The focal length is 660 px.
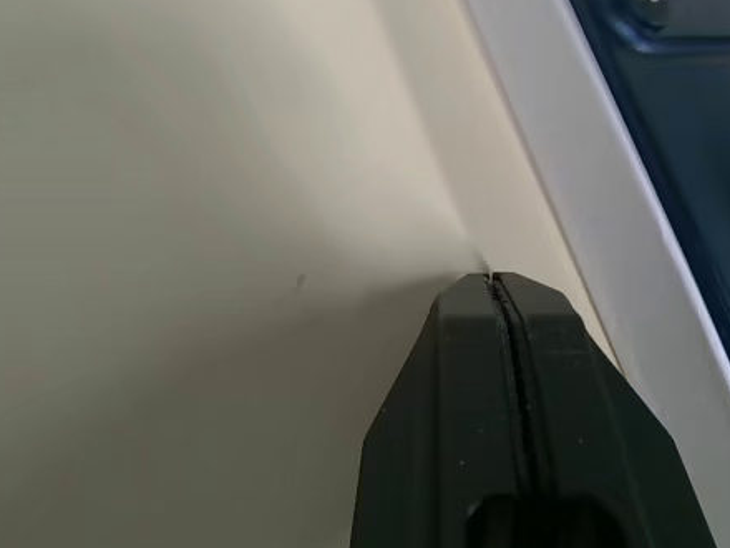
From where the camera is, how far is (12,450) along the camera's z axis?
0.074 meters

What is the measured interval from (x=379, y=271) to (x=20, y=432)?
48 millimetres

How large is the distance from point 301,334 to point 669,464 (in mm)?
48

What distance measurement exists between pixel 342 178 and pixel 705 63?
0.248 feet

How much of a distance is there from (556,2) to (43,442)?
99 mm

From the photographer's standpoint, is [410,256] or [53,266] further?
[410,256]

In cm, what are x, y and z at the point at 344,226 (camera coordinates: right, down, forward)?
(-0.3, -0.7, 9.7)

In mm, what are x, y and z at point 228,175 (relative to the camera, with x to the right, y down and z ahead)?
(-18, -14, 92)

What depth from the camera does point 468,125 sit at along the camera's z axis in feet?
0.384

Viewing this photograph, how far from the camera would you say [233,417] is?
0.271ft

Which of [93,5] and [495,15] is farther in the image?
[495,15]

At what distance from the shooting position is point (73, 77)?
0.286 ft

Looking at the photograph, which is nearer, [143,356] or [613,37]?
[143,356]

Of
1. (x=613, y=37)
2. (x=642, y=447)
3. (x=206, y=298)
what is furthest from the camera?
(x=613, y=37)

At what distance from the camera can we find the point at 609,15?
0.109 metres

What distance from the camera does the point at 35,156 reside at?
83 millimetres

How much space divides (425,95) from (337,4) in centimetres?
2.1

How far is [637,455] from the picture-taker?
0.199 ft

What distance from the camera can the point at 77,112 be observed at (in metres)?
0.086

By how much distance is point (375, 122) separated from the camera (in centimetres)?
10.6

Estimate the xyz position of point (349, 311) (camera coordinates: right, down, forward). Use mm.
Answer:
(-2, 5, 93)

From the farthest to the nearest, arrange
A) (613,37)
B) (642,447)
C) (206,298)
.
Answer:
(613,37) > (206,298) > (642,447)
